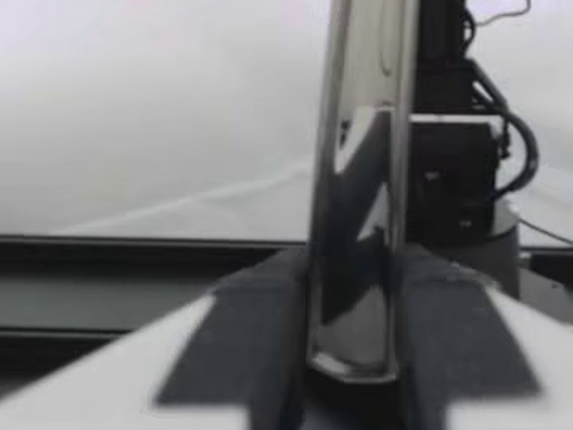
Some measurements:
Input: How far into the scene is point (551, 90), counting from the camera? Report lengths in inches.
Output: It's about 37.5 inches away.
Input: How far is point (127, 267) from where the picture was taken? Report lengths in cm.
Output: 85.8 centimetres from the camera.
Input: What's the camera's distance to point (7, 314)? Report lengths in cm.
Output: It's 78.8 centimetres away.
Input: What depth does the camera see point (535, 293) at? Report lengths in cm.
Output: Roughly 72.3 centimetres from the viewpoint.
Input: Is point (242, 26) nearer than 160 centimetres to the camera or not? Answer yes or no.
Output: Yes
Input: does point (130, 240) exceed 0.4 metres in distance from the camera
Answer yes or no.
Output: Yes
